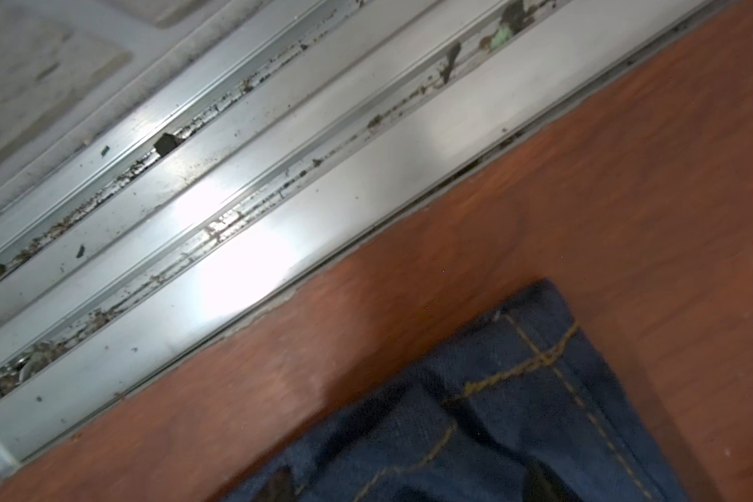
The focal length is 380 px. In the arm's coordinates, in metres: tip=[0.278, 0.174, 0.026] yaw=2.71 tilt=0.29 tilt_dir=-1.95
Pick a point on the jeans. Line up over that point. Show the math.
Jeans: pixel (407, 471)
Going straight down, the gripper lands at: (408, 460)
Error right in the picture ≈ -0.001 m
Error up in the picture ≈ -0.004 m
Picture right, in the arm's axes = (cos(yaw), sin(yaw)) = (cos(2.71), sin(2.71)) = (-0.908, 0.418)
Picture up, in the arm's axes = (-sin(yaw), cos(yaw)) = (-0.418, -0.908)
Move = error right × picture right + error up × picture up = -0.001 × (-0.908, 0.418) + (-0.004) × (-0.418, -0.908) = (0.003, 0.003) m
Goal = tip + move = (0.278, 0.174) + (0.003, 0.003) = (0.281, 0.177) m
Length of the move = √(0.003² + 0.003²) = 0.004 m
Lined up to begin with (within 0.02 m)? 0.004 < 0.02, so yes
